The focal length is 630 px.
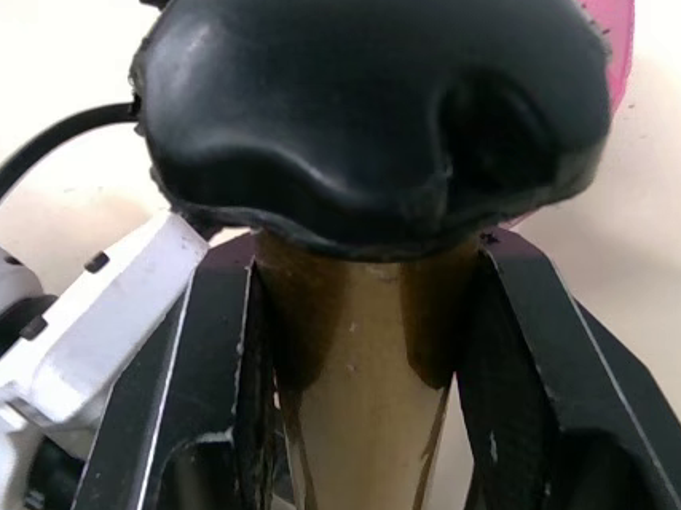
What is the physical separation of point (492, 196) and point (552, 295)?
1.9 centimetres

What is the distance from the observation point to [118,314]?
13.9 centimetres

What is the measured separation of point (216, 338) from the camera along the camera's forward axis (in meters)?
0.066

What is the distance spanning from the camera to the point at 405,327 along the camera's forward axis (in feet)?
0.242

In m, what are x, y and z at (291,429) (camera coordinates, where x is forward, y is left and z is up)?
(0.097, 0.008, -0.027)

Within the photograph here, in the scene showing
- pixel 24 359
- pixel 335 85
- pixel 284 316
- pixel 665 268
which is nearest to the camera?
pixel 335 85

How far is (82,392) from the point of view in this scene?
13.8cm

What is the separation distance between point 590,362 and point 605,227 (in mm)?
221

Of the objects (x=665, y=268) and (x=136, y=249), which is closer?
(x=136, y=249)

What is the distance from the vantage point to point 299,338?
0.078 meters

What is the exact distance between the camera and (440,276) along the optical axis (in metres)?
0.070

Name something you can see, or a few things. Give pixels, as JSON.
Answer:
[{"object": "T-handle", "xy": [373, 86]}]

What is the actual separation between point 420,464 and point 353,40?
69 mm

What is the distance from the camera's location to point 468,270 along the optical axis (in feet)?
0.243

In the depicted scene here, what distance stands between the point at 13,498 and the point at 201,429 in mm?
124

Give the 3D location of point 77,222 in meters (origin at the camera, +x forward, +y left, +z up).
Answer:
(0.293, 0.128, 0.016)

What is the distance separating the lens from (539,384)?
0.064 metres

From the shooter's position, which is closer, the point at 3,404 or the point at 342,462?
the point at 342,462
